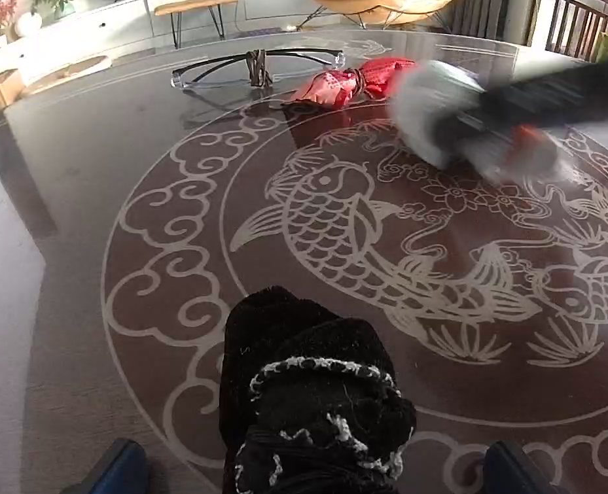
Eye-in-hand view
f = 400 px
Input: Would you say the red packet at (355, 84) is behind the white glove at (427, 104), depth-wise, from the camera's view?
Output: yes
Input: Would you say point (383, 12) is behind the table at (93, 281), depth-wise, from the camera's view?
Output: yes
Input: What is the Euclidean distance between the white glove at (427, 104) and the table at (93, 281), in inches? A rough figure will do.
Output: 6 in
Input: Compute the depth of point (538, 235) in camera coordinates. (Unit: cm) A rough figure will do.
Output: 18 cm
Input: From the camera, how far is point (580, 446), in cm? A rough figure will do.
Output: 10 cm
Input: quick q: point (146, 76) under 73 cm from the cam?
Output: yes
